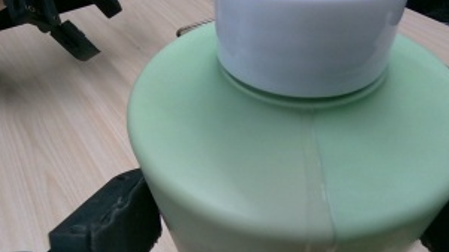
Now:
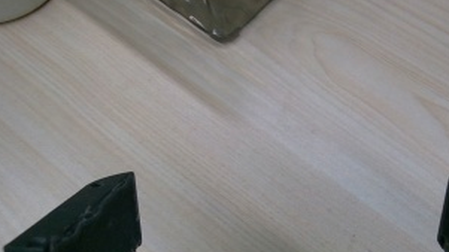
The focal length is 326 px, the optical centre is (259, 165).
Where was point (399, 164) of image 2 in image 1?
out of view
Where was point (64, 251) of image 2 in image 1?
on the gripper
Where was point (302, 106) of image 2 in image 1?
out of view
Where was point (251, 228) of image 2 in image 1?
out of view
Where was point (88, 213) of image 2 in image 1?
on the gripper
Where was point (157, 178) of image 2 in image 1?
out of view
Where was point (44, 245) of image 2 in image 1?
on the gripper
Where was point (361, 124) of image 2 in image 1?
out of view
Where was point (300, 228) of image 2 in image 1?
out of view
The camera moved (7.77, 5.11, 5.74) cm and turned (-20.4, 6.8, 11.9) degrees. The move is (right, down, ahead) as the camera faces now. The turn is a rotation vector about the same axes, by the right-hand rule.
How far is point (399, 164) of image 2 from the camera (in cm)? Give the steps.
In image 1: out of view, so can't triangulate
Estimated depth ≈ 16.8 cm
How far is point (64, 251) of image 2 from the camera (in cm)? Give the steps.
In image 1: it moves with the camera, so can't triangulate
Estimated depth ≈ 5.9 cm
